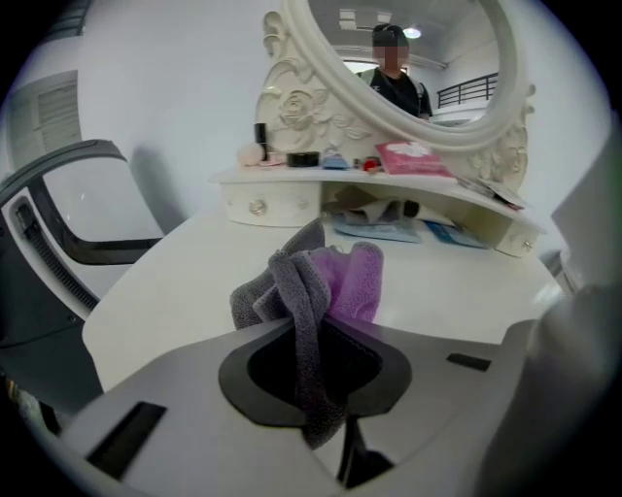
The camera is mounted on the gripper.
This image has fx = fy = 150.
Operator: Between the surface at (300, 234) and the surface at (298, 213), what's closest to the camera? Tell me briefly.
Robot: It's the surface at (300, 234).
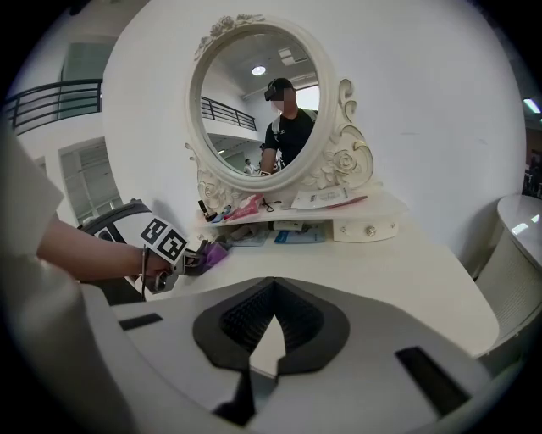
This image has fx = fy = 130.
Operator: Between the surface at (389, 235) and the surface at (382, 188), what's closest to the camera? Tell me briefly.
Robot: It's the surface at (389, 235).
